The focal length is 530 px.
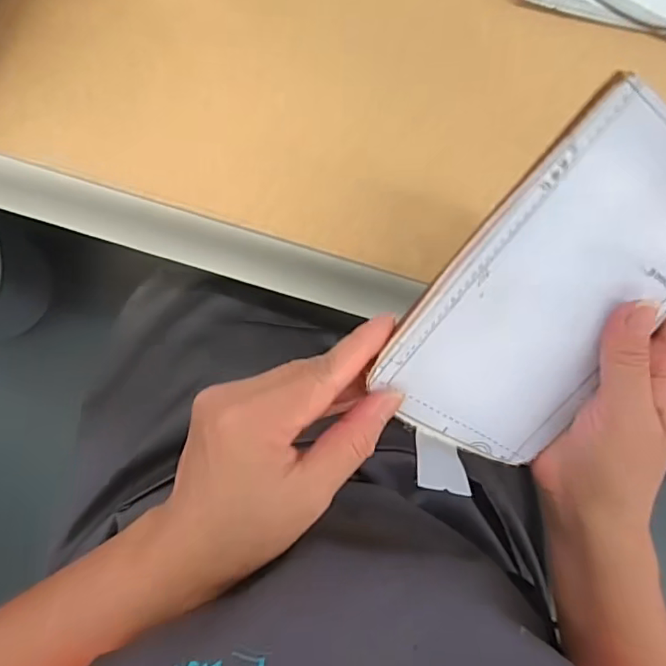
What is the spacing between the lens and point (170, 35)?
1.175ft

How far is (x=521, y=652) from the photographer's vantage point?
9.14 inches

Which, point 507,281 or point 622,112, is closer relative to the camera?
point 622,112

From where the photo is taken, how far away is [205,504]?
0.752 feet

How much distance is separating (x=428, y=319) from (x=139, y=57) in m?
0.279

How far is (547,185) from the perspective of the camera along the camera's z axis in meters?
0.223

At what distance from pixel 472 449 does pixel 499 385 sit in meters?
0.042

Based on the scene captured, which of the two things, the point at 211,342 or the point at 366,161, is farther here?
the point at 211,342

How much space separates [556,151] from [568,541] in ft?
0.693

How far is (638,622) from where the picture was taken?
28.9 cm

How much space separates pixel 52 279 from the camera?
1037 mm

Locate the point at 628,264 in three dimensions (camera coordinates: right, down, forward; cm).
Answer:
(14.3, -3.4, 25.5)

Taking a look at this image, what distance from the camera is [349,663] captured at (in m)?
0.212

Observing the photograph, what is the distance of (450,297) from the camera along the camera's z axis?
24.5 cm

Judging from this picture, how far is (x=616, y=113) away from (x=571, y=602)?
0.258 meters

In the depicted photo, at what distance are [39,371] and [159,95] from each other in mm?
907

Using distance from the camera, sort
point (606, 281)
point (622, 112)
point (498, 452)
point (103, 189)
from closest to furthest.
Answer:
point (622, 112)
point (606, 281)
point (498, 452)
point (103, 189)

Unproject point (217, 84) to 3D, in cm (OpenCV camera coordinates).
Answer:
(-8.0, -17.4, 35.7)

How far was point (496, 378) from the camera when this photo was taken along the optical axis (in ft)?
0.907

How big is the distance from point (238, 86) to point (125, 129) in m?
0.082

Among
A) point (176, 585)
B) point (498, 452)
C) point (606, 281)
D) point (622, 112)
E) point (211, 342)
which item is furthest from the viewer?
point (211, 342)

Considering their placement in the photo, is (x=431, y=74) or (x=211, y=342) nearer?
(x=431, y=74)

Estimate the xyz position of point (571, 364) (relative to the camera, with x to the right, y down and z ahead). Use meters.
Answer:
(0.125, 0.016, 0.280)
